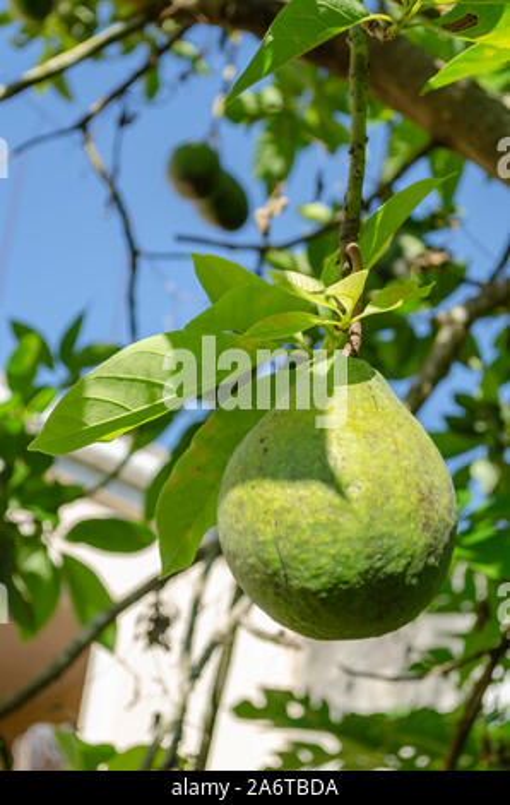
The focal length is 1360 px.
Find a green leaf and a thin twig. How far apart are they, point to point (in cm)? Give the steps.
Green leaf: at (130, 391), depth ≈ 63.2 cm
Thin twig: at (356, 170), depth ≈ 63.4 cm
Offset across the image ≈ 14.7 cm
Depth offset = 63.4 − 63.2 = 0.2 cm
Straight-line distance = √(offset across the image² + depth offset²) = √(14.7² + 0.2²) = 14.7 cm
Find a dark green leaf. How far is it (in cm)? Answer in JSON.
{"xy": [88, 596], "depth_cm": 110.8}
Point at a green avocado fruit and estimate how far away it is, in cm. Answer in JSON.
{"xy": [338, 512], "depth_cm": 60.4}
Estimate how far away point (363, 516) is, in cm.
60.4
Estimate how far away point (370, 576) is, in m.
0.604
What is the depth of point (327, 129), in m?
1.342
